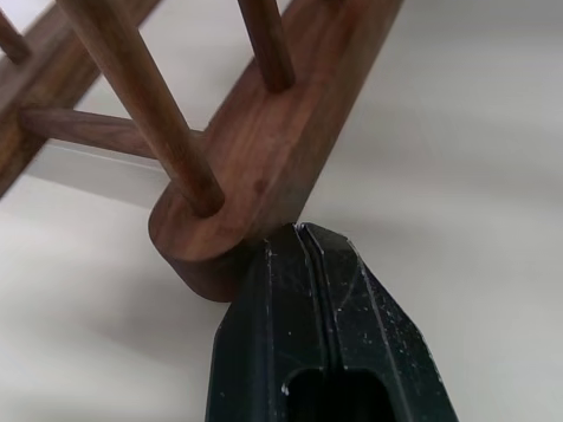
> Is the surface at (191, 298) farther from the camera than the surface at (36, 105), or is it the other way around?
the surface at (36, 105)
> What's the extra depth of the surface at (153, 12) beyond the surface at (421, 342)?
0.125 m
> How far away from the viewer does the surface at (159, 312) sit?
0.107 m
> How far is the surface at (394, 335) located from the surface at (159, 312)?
0.061 m
